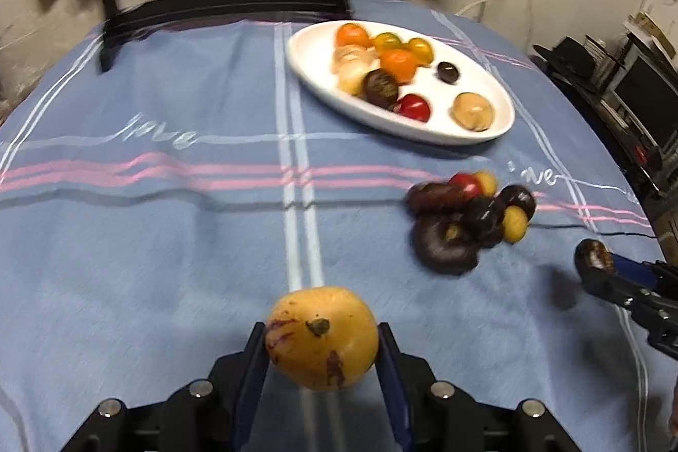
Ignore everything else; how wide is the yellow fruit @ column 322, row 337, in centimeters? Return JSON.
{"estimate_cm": 3.9}
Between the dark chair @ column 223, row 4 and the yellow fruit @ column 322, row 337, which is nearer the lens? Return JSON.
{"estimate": "yellow fruit"}
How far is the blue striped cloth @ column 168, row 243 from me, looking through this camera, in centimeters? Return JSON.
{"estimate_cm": 18.1}
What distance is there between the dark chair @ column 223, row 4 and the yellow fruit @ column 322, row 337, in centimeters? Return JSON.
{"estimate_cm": 46.2}
